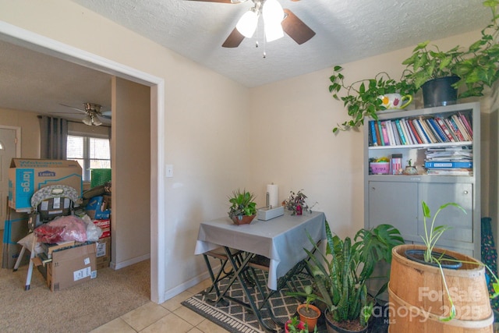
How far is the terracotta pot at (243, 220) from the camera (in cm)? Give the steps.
Opposite edges: (231, 219), (255, 216)
Physical size: about 20.5 cm
Apparent size = sqrt((255 - 231)^2 + (219 - 216)^2) = 24 px
Focal length: about 220 px
Depth = focal length * physical size / apparent size = 220 * 20.5 / 24 = 187.9 cm
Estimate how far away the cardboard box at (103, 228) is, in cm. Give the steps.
Opposite edges: (101, 219), (101, 238)
Physical size: about 24.5 cm
Apparent size = 238 - 219 = 19 px
Depth = focal length * physical size / apparent size = 220 * 24.5 / 19 = 283.7 cm
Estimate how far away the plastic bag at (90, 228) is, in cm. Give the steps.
Opposite edges: (86, 214), (92, 241)
Physical size: about 32.0 cm
Apparent size = sqrt((92 - 86)^2 + (241 - 214)^2) = 28 px
Depth = focal length * physical size / apparent size = 220 * 32.0 / 28 = 251.4 cm
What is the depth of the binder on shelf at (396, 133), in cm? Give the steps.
Opposite edges: (393, 121), (398, 145)
Physical size: about 22.0 cm
Apparent size = sqrt((398 - 393)^2 + (145 - 121)^2) = 25 px
Depth = focal length * physical size / apparent size = 220 * 22.0 / 25 = 193.6 cm
